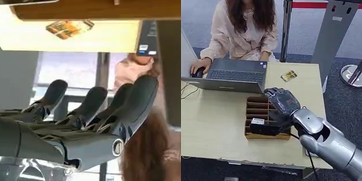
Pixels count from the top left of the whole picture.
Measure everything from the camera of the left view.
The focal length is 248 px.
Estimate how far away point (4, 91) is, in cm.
101.6
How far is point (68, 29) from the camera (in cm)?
51.5
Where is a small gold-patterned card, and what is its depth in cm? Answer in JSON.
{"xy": [69, 27], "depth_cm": 50.4}
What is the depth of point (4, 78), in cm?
104.3
